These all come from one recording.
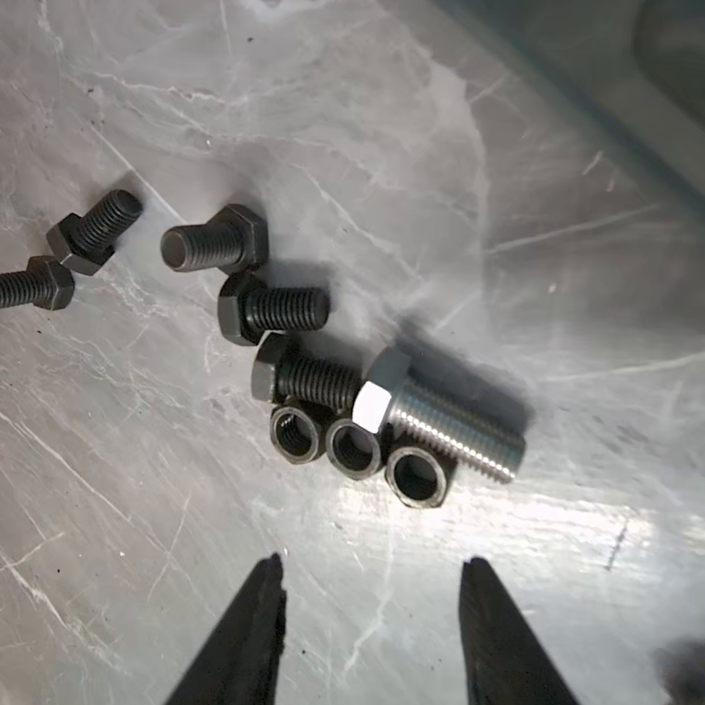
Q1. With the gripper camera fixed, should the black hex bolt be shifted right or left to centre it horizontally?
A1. Right

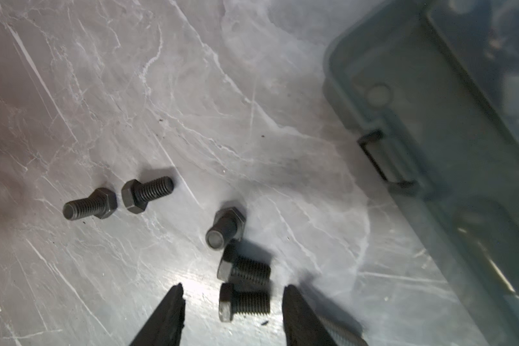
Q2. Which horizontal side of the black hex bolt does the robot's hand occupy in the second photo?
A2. Right

